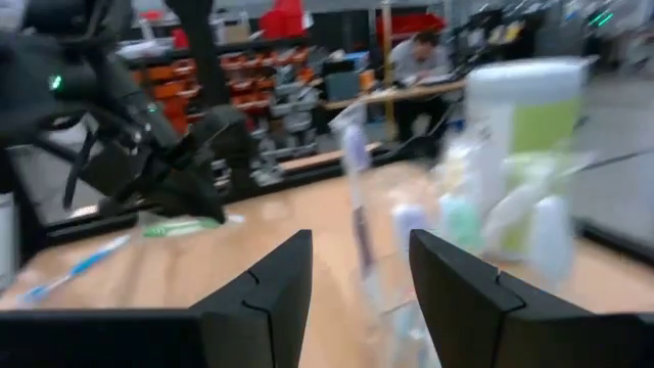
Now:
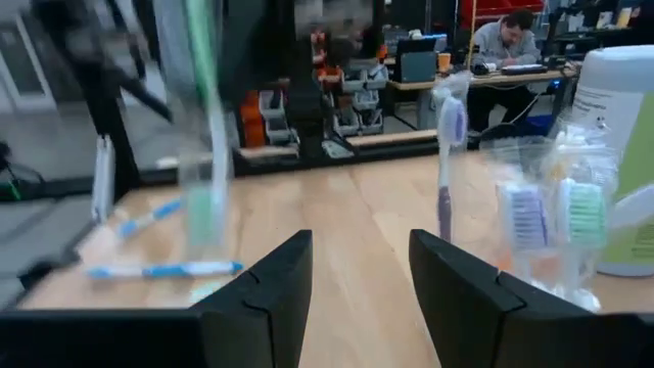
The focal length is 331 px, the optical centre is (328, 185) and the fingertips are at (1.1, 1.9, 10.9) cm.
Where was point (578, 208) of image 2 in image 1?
[456, 219]
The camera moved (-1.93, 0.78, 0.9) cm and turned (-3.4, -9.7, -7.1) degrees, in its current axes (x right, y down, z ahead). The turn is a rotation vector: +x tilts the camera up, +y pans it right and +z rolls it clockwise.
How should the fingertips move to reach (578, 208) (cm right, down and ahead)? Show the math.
Same point in image 1: (456, 219)
Lens distortion: small
With the camera's turn undone = (456, 219) rotated by (3.4, 9.7, 7.1) degrees = (520, 222)
Shift in x = 520 - 578 = -58 px
Pixels from centre = 520 - 328 = 192 px
Depth = (focal length * move right - pixels from centre * move ahead) / shift = (331 * (-1.93) - 192 * 0.9) / (-58) = (-638.83 - 172.8) / (-58) = -811.63 / (-58) = 14.0 cm
Right of the camera = (x - centre x) * depth / focal length = (578 - 328) * 14.0 / 331 = 10.6 cm
Down from the camera = (y - centre y) * depth / focal length = (208 - 185) * 14.0 / 331 = 1.0 cm
From the fingertips = (right, down, depth) - fingertips = (10.6, 1.0, 14.0) - (1.1, 1.9, 10.9) = (9.5, -0.9, 3.1) cm
If I closed now, would that point be between the fingertips? no
